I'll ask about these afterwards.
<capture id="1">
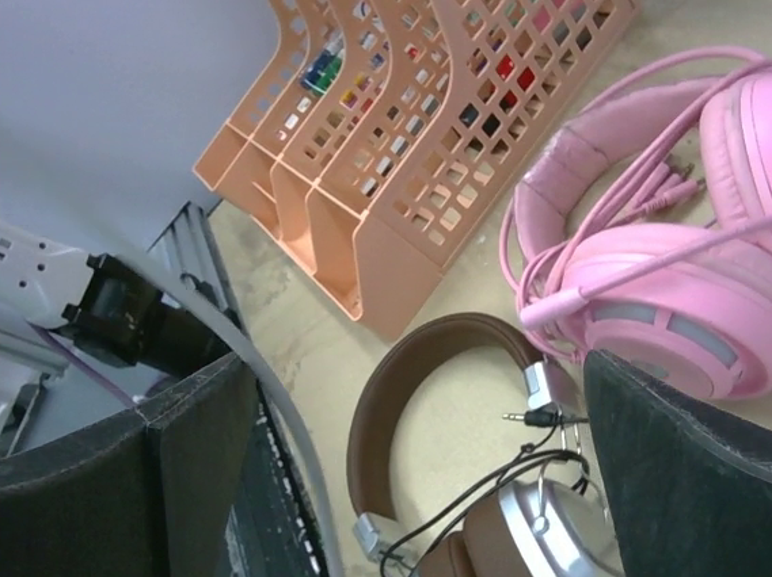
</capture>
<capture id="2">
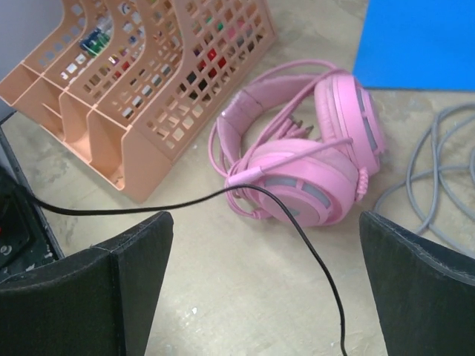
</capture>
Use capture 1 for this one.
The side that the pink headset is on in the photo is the right.
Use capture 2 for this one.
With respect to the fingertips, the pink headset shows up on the right side of the frame.
